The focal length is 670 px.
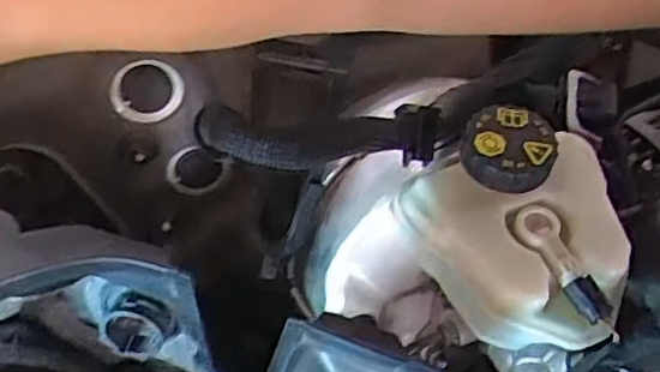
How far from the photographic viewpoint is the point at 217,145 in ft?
1.047

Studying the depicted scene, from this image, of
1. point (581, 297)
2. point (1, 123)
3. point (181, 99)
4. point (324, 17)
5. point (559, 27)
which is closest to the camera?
point (559, 27)

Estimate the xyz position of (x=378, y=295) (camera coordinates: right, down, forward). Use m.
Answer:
(0.031, 0.070, 0.431)

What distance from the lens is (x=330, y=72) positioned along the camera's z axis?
15.03 inches

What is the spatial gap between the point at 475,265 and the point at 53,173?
306mm

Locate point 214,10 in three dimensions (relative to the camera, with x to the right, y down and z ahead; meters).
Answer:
(-0.051, -0.077, 0.296)

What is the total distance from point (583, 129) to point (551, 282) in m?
0.146

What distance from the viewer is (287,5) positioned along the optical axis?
292mm

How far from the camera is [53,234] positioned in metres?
0.322

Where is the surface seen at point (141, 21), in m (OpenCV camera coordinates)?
(-0.085, -0.074, 0.302)

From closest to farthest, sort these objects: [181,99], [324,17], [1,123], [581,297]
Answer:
[324,17]
[581,297]
[1,123]
[181,99]

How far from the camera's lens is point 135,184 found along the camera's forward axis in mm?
501

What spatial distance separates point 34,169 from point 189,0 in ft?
0.800

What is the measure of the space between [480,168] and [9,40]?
23.5cm

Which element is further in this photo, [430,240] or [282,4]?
[430,240]

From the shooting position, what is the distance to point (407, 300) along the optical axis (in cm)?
44.5

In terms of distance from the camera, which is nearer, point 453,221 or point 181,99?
point 453,221

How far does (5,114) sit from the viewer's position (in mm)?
432

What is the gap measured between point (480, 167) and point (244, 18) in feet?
0.460

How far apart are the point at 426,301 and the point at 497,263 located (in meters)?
0.121

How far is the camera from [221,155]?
0.322 m

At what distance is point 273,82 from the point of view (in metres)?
0.382

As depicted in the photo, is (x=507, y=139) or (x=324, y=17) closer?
(x=324, y=17)
